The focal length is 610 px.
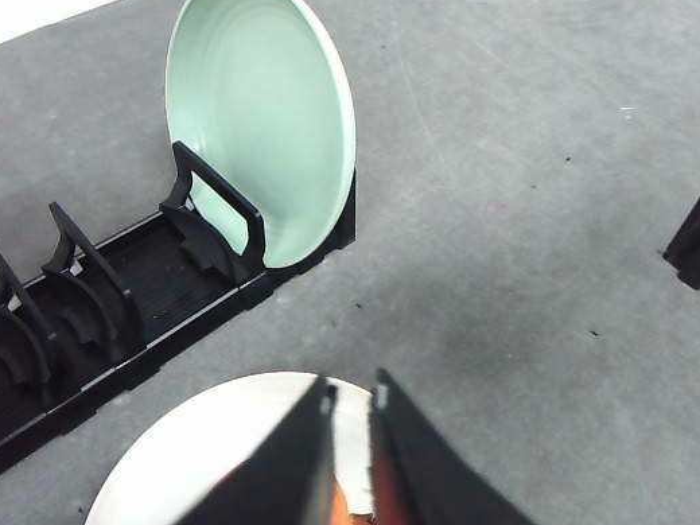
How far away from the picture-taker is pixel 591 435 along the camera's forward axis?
384mm

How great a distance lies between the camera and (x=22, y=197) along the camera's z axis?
0.520 metres

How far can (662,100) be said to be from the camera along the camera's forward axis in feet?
1.967

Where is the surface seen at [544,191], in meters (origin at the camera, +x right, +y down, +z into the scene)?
(0.166, -0.060, 0.520)

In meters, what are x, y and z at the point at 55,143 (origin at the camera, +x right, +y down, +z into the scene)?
(-0.270, -0.109, 0.562)

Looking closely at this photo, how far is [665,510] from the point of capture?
0.355 metres

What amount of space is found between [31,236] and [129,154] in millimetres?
113

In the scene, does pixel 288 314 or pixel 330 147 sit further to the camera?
pixel 288 314

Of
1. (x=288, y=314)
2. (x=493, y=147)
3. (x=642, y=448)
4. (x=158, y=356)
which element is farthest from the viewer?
(x=493, y=147)

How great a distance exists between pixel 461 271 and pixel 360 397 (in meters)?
0.135

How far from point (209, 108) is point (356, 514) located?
1.025 ft

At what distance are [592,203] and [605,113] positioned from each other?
0.422 feet

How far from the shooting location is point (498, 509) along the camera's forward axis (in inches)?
3.10

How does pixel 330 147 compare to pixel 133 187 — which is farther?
pixel 133 187

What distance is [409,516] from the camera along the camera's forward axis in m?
0.081

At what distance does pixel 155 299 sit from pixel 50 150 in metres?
0.216

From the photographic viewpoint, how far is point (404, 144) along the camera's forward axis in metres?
0.561

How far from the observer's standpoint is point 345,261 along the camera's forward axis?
1.556 ft

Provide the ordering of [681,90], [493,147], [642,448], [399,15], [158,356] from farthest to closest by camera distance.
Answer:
[399,15] > [681,90] > [493,147] > [158,356] > [642,448]

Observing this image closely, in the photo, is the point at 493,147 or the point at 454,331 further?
the point at 493,147

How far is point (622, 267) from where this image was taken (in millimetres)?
468

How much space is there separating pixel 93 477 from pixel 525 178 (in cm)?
40.0

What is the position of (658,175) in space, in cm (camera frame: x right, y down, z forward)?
(26.9, -7.6, 53.2)
